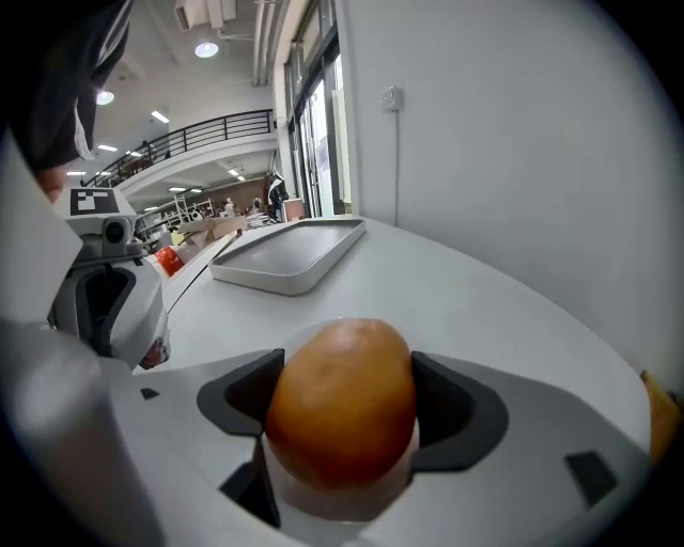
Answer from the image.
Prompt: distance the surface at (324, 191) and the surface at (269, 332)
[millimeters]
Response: Just about 2460 mm.

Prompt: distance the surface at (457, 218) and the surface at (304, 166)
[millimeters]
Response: Just about 3229 mm.

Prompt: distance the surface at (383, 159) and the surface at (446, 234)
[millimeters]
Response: Just about 444 mm.

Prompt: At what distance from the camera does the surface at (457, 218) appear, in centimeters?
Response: It's about 41.9 cm away.

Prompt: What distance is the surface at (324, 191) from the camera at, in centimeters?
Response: Around 225.9 cm.

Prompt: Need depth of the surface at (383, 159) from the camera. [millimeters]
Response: 630 mm.

